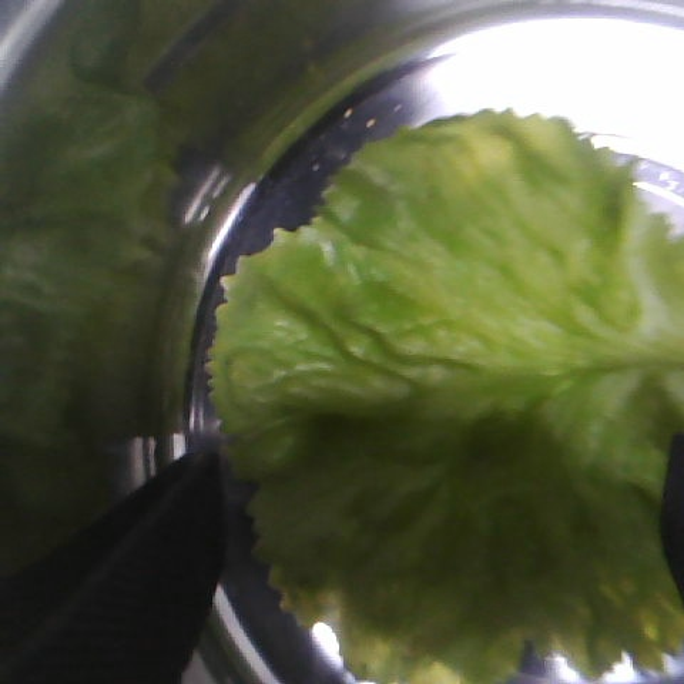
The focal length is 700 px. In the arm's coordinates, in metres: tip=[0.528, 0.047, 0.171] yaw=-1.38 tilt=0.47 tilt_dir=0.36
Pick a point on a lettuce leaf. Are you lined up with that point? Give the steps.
Lettuce leaf: at (470, 413)
Going straight down, the gripper lands at: (442, 484)
Gap right in the picture ~ 0.005 m
Gap up in the picture ~ 0.012 m
Picture right, in the arm's axes = (cos(yaw), sin(yaw)) = (cos(-1.38), sin(-1.38)) = (0.190, -0.982)
Picture up, in the arm's axes = (-sin(yaw), cos(yaw)) = (0.982, 0.190)
Move = gap right * picture right + gap up * picture up = 0.005 * (0.190, -0.982) + 0.012 * (0.982, 0.190) = (0.013, -0.003) m
New position = tip + move = (0.528, 0.047) + (0.013, -0.003) = (0.541, 0.044) m
Distance to move = sqrt(0.013**2 + (-0.003)**2) = 0.013 m
Lined up (within 0.02 m)? 0.013 < 0.02, so yes
